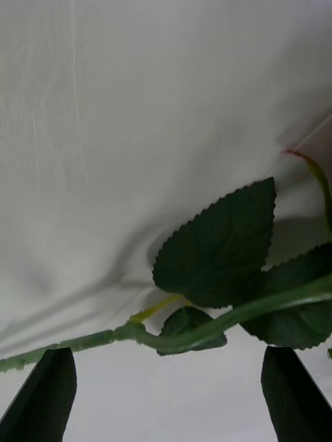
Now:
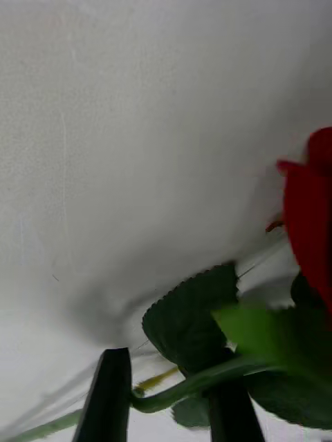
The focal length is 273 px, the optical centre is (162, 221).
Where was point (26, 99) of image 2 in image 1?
out of view
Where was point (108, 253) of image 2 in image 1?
[124, 154]
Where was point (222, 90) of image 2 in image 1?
out of view
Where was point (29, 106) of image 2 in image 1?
out of view
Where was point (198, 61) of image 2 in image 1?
out of view
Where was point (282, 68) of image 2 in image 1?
out of view
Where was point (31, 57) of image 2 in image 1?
out of view
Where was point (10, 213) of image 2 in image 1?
[26, 105]
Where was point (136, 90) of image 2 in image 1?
out of view
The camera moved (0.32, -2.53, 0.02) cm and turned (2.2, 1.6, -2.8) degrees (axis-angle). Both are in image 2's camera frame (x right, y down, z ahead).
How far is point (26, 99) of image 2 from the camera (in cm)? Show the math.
In image 1: out of view, so can't triangulate
Depth ≈ 5.0 cm
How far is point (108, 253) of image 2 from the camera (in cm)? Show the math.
In image 1: (124, 154)
Lens distortion: small
Without the rotation = (124, 154) rotated by (-2.2, -1.6, 2.8) degrees = (120, 163)
Disparity in y = 163 - 253 = -90 px
Pixels from centre = 163 - 221 = -58 px
Depth = (focal length * move down - pixels from centre * move ahead) / disparity = (273 * (-2.53) - (-58) * 0.02) / (-90) = (-690.69 - (-1.16)) / (-90) = -689.53 / (-90) = 7.7 cm
